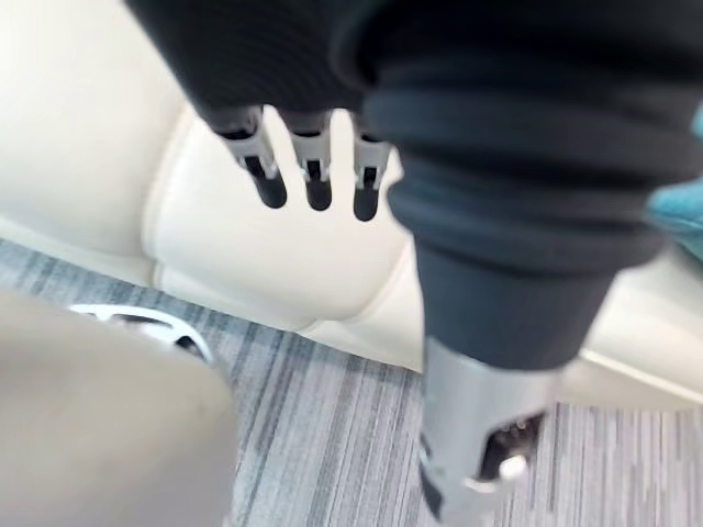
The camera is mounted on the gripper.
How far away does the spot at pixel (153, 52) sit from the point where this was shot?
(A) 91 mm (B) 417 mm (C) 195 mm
C
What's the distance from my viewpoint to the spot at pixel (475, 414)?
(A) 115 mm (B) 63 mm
B
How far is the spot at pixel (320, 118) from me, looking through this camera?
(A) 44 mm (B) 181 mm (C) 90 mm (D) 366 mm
C
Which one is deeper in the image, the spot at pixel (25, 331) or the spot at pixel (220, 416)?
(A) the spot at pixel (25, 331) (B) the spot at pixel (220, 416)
B
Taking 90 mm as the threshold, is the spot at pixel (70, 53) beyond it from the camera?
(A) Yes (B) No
A
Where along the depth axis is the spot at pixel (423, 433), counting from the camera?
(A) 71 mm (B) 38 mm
A
